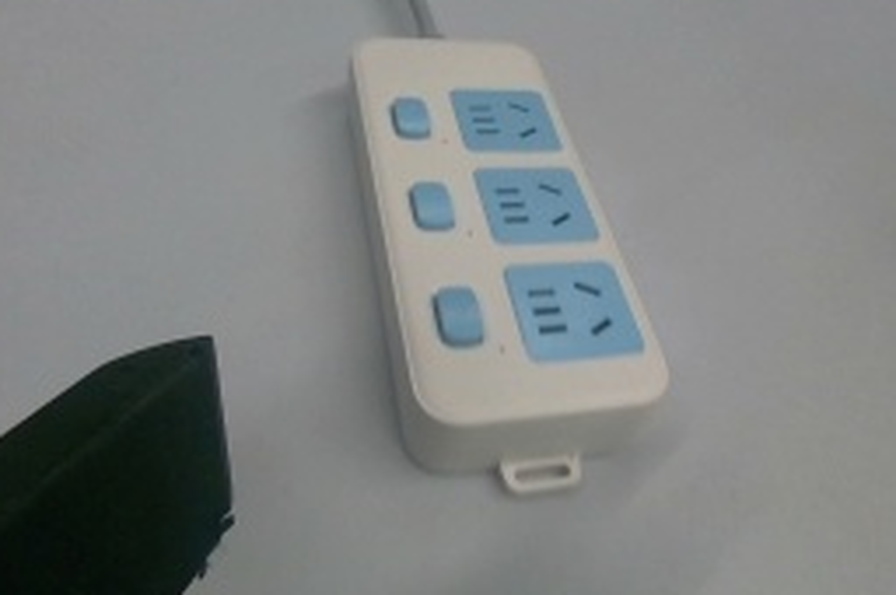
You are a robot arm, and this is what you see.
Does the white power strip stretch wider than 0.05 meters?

Yes.

